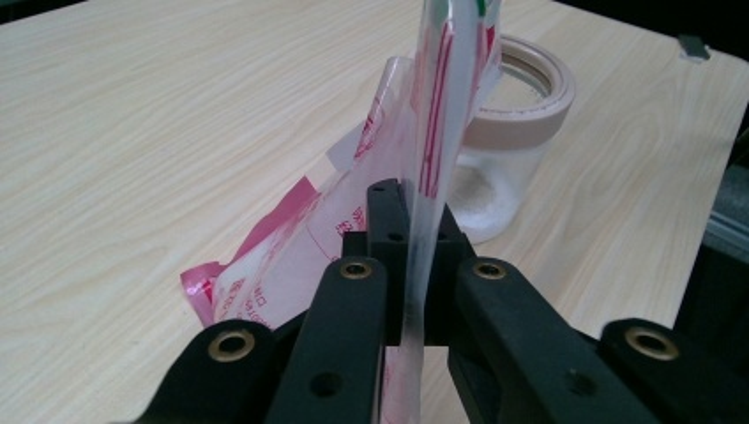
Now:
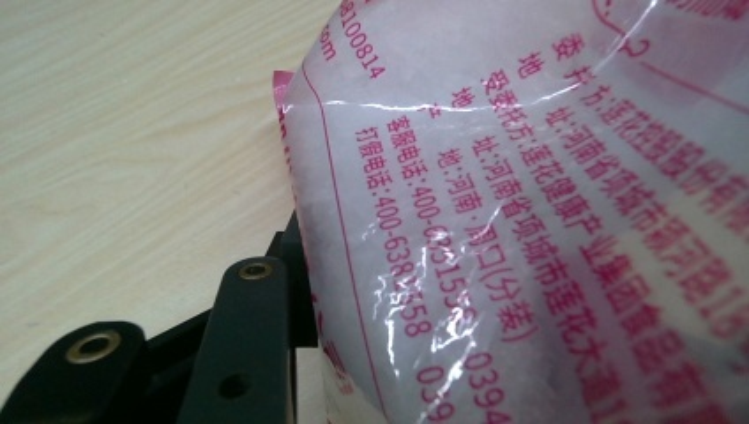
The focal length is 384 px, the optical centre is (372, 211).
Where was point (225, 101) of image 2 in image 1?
[114, 257]
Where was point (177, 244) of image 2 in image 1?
[79, 404]
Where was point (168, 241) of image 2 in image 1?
[69, 403]
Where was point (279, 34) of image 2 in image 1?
[161, 188]
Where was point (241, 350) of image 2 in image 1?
on the gripper
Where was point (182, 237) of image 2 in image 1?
[84, 396]
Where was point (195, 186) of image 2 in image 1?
[92, 344]
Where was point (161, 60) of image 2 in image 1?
[41, 223]
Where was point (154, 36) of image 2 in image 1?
[30, 198]
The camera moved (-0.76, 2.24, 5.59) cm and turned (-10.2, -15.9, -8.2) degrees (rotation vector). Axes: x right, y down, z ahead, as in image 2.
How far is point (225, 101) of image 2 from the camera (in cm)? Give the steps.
Same point in image 1: (114, 257)
Lens distortion: small
Corrected for the turn = (114, 257) rotated by (10.2, 15.9, 8.2) degrees = (248, 161)
Shift in y = 161 - 101 = 60 px
Pixels from centre = 161 - 211 = -50 px
Depth = (focal length * move down - pixels from centre * move ahead) / shift = (384 * 2.24 - (-50) * 5.59) / 60 = (860.16 - (-279.5)) / 60 = 1139.66 / 60 = 19.0 cm
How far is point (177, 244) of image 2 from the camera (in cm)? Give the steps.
Same point in image 1: (79, 404)
Lens distortion: small
Corrected for the turn = (79, 404) rotated by (10.2, 15.9, 8.2) degrees = (217, 276)
Shift in x = 217 - 177 = 40 px
Pixels from centre = 217 - 372 = -155 px
Depth = (focal length * move right - pixels from centre * move ahead) / shift = (384 * (-0.76) - (-155) * 5.59) / 40 = (-291.84 - (-866.45)) / 40 = 574.61 / 40 = 14.4 cm
